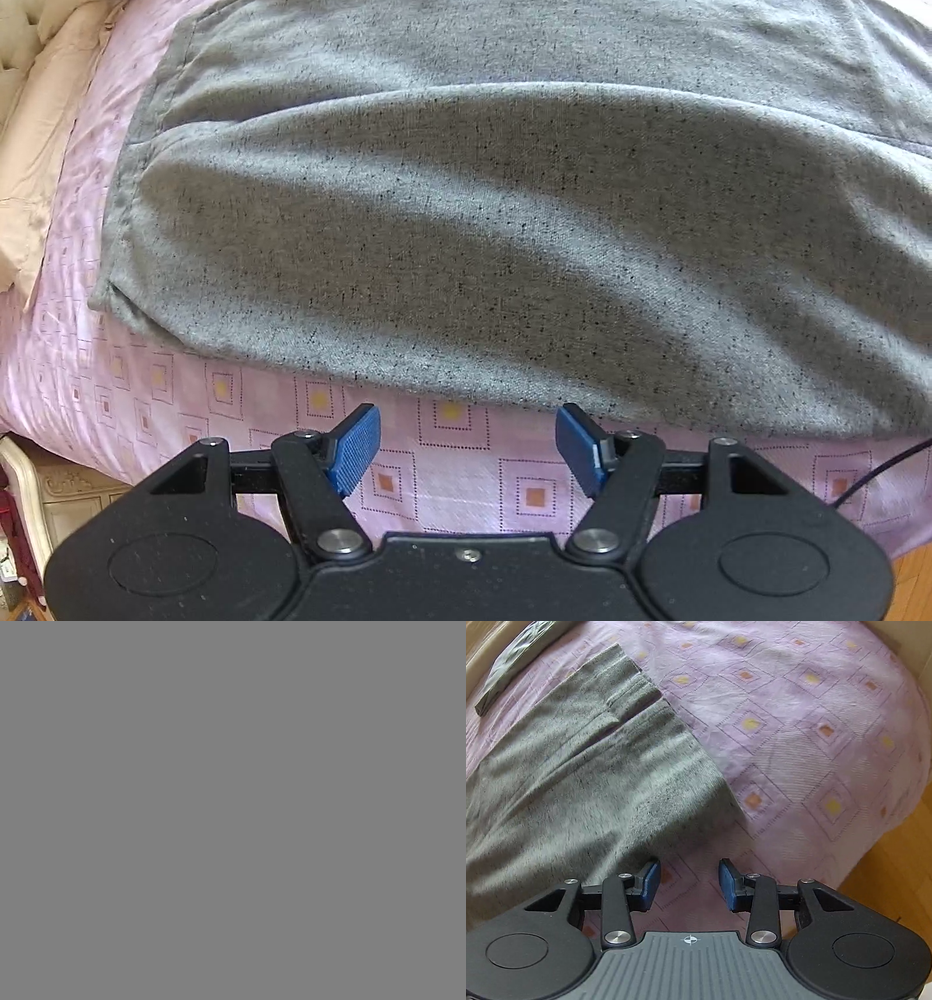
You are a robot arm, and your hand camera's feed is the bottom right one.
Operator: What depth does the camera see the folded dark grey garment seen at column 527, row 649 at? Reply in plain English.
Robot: Depth: 310 mm.
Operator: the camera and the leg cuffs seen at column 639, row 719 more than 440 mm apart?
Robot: No
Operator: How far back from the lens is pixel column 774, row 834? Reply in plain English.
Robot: About 154 mm from the camera.
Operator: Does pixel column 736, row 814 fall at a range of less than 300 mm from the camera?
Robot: Yes
